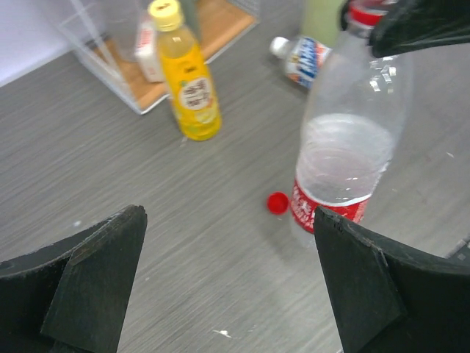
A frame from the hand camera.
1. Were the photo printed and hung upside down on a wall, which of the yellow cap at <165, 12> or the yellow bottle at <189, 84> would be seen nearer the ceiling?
the yellow bottle
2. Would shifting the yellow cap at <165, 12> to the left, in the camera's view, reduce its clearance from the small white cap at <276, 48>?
no
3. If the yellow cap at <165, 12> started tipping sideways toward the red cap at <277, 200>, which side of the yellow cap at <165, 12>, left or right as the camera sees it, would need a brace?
right
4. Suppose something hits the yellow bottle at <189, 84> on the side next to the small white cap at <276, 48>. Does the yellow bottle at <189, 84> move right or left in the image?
left
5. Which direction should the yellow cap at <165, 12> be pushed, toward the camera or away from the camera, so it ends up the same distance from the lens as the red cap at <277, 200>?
away from the camera
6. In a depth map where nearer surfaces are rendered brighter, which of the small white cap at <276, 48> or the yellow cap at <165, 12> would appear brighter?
the yellow cap
